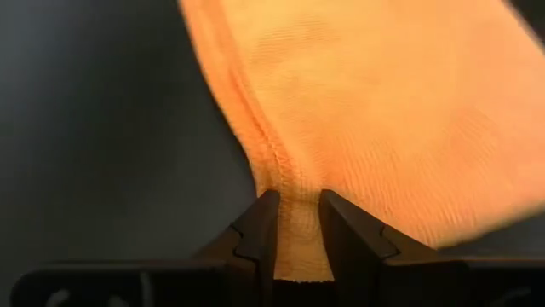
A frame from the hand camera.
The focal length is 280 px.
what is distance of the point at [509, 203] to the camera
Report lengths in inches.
In camera coordinates, the point at [509, 203] has a depth of 4.3 inches.
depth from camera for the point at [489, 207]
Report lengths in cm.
The point at [489, 207] is at a depth of 10.8 centimetres.
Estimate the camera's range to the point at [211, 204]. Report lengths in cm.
The distance between the lens and the point at [211, 204] is 11.0 centimetres.
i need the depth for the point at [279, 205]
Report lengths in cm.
The camera sees the point at [279, 205] at a depth of 10.6 centimetres.
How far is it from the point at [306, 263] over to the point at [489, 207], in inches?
Measured point to point, the point at [306, 263] and the point at [489, 207] are 3.0 inches apart.
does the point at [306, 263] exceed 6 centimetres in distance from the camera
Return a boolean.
True
